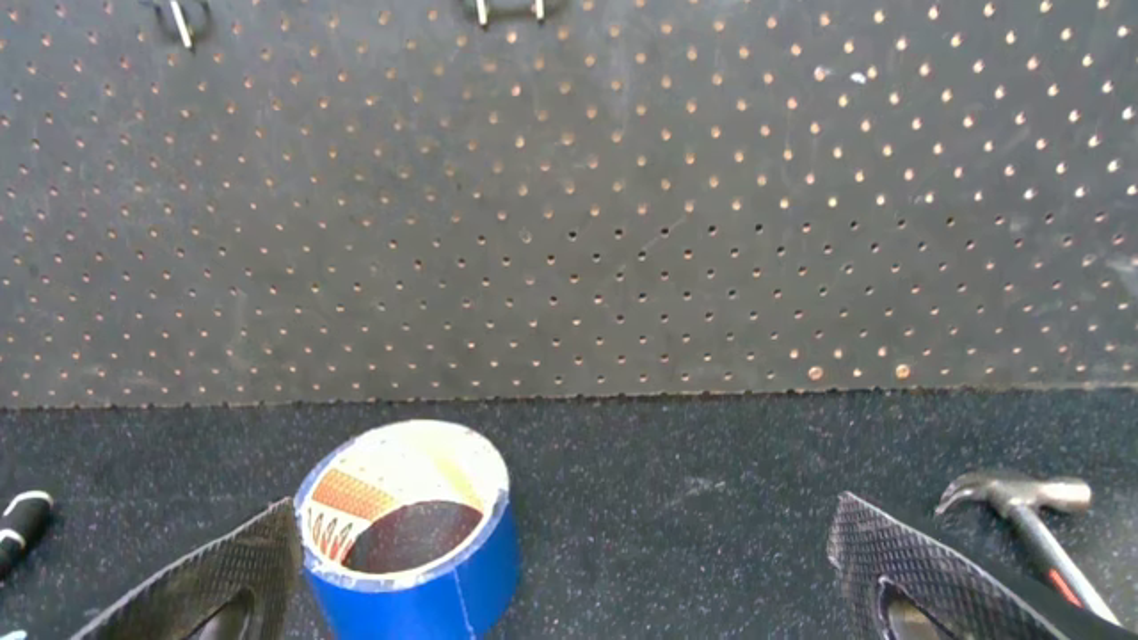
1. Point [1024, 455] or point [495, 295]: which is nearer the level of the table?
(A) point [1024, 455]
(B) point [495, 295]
(A)
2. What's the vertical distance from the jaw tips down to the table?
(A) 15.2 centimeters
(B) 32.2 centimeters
(A)
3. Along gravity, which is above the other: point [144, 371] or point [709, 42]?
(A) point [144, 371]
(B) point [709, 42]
(B)
